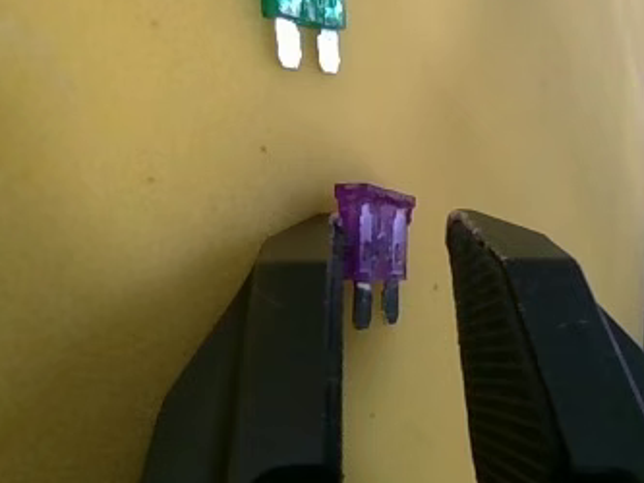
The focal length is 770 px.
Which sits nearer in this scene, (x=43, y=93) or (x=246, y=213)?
(x=43, y=93)

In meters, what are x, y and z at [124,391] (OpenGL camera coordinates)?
(-0.020, -0.015, -0.077)

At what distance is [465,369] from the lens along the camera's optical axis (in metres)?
0.096

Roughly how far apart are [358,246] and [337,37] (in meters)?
0.035

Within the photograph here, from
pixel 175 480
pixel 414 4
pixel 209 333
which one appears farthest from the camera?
pixel 414 4

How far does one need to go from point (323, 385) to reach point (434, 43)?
101 millimetres

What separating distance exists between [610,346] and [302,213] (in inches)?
1.89

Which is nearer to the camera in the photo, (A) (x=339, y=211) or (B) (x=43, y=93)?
(B) (x=43, y=93)

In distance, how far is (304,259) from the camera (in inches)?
3.21

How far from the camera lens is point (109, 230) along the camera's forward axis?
3.07 inches

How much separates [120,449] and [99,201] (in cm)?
2.4

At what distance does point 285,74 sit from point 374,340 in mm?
41

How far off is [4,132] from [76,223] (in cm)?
1.1

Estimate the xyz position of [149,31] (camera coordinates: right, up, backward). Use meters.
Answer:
(-0.020, 0.024, -0.085)

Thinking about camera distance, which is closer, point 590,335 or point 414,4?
point 590,335

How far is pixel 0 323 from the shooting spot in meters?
0.068

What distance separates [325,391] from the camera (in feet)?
0.213

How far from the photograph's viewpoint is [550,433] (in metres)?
0.062

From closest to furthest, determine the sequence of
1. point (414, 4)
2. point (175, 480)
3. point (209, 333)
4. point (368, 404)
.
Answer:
point (175, 480) → point (209, 333) → point (368, 404) → point (414, 4)

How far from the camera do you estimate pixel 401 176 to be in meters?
0.127

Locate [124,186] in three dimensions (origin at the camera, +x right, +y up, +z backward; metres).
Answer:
(-0.021, 0.006, -0.080)

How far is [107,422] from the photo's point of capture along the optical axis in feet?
0.247

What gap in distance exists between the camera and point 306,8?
10.5 cm
